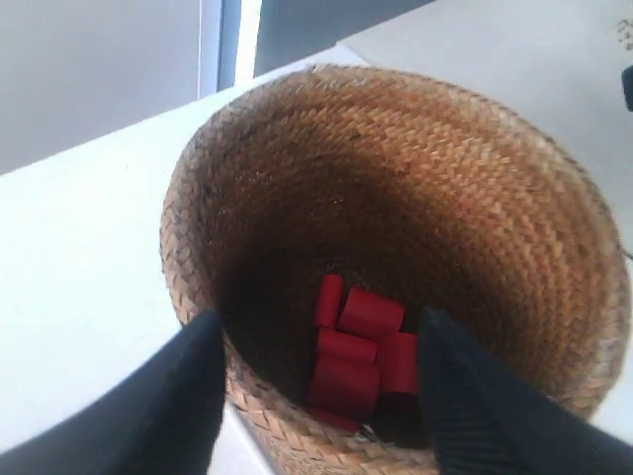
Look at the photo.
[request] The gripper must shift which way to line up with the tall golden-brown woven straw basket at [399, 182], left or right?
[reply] Right
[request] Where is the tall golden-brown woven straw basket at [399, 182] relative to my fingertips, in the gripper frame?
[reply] Right 2.7 inches, down 1.8 inches, forward 11.3 inches
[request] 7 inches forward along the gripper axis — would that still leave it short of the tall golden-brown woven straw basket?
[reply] Yes
